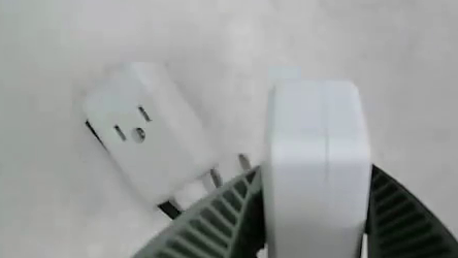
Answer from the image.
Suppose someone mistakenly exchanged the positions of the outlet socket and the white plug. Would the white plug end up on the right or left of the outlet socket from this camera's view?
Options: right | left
left
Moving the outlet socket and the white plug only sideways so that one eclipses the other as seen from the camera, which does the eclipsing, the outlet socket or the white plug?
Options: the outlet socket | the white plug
the white plug
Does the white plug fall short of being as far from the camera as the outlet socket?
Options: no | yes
yes
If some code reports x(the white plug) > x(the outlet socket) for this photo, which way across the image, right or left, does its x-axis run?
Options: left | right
right
